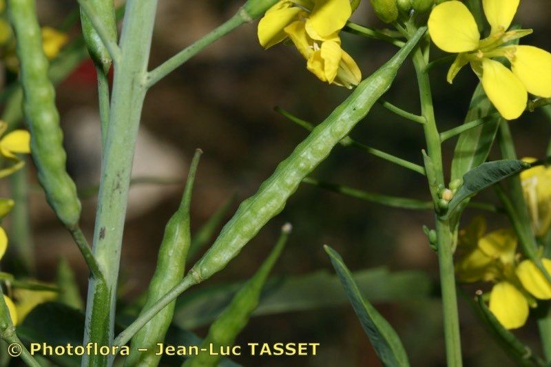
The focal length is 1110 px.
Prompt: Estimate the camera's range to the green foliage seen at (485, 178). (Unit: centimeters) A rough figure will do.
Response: 16 cm

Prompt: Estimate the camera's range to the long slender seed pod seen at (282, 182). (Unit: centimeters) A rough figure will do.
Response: 16 cm

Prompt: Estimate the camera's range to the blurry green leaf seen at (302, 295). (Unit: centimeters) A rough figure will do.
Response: 23 cm

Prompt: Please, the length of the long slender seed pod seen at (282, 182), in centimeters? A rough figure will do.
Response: 6 cm

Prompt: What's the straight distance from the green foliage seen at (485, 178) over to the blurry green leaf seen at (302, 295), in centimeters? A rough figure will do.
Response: 8 cm

